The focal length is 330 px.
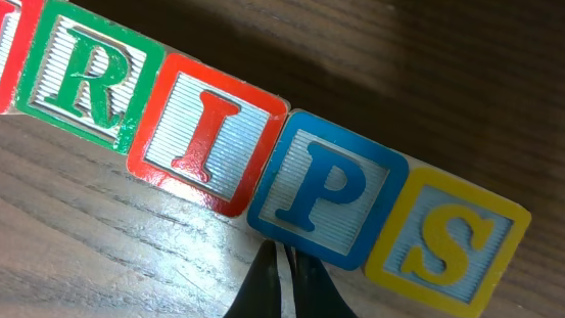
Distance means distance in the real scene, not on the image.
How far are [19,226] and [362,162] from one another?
117 millimetres

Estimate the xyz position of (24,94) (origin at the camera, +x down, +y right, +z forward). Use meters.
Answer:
(-0.015, -0.061, 0.075)

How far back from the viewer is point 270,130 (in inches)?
2.92

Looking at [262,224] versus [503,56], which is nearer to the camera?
[262,224]

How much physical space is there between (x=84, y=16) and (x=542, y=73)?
0.412 feet

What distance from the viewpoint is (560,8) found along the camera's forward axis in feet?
0.315

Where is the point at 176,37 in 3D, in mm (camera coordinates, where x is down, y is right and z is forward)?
(-38, -33, 101)

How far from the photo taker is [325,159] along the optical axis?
0.244ft

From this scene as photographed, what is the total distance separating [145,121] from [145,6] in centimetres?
4.7

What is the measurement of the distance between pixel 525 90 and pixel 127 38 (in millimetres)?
112

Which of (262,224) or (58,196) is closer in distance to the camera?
(262,224)

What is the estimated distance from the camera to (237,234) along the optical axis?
11.1 cm

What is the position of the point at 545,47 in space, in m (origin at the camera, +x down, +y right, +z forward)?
(-0.033, 0.078, 0.098)

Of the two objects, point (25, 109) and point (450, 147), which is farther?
point (450, 147)

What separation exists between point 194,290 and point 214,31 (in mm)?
86

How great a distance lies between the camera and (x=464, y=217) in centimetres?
7.6

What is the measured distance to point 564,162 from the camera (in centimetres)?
10.3

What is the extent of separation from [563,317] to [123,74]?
15.1 centimetres

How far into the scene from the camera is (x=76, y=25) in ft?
0.242

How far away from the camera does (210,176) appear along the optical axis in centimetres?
7.6

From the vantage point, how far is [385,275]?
0.079 metres
